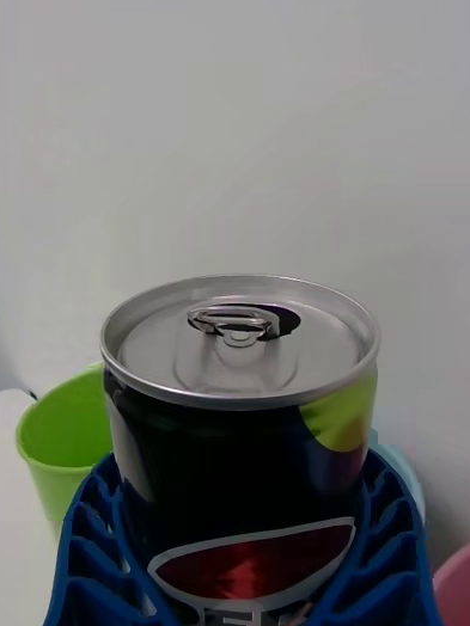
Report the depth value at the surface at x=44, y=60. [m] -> About 0.459 m
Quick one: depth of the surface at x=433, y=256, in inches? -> About 10.4 in
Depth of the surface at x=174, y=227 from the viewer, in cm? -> About 41.5 cm
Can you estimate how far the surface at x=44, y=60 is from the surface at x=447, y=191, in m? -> About 0.417 m
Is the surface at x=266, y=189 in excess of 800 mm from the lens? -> No
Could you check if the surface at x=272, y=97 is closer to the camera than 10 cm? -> No
